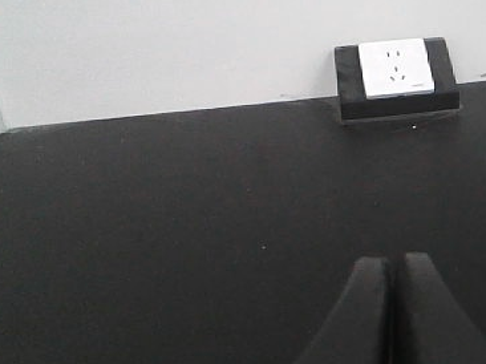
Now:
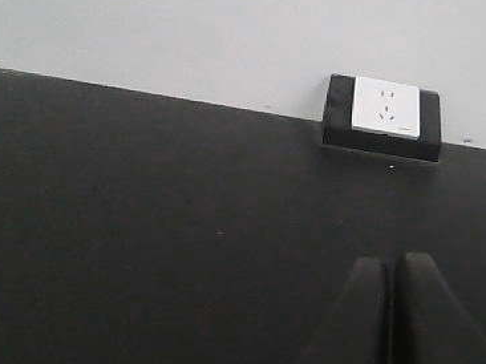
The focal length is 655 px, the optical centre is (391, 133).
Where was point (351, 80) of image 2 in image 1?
[354, 49]
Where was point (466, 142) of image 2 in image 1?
[484, 77]
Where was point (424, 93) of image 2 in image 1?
[429, 42]
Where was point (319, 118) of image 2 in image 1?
[335, 94]
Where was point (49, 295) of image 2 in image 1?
[123, 353]
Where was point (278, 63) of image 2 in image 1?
[280, 51]
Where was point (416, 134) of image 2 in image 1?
[430, 87]
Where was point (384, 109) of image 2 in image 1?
[394, 70]
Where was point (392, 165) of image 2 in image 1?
[414, 125]
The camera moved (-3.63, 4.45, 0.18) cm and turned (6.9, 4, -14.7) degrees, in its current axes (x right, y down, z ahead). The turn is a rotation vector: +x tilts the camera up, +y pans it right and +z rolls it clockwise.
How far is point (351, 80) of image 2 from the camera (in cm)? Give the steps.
In image 1: (354, 49)
Lens distortion: small
Without the rotation = (354, 49) rotated by (-6.9, -4, 14.7) degrees = (321, 115)
Shift in y = 115 − 80 = 35 px
Pixels from centre = 115 − 133 = -18 px
Depth = (focal length × move down − pixels from centre × move ahead) / shift = (655 × 4.45 − (-18) × 0.18) / 35 = (2914.75 − (-3.24)) / 35 = 2917.99 / 35 = 83.4 cm
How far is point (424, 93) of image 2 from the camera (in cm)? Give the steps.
In image 1: (429, 42)
Lens distortion: small
Without the rotation = (429, 42) rotated by (-6.9, -4, 14.7) degrees = (395, 127)
Shift in y = 127 − 93 = 34 px
Pixels from centre = 127 − 133 = -6 px
Depth = (focal length × move down − pixels from centre × move ahead) / shift = (655 × 4.45 − (-6) × 0.18) / 34 = (2914.75 − (-1.08)) / 34 = 2915.83 / 34 = 85.8 cm
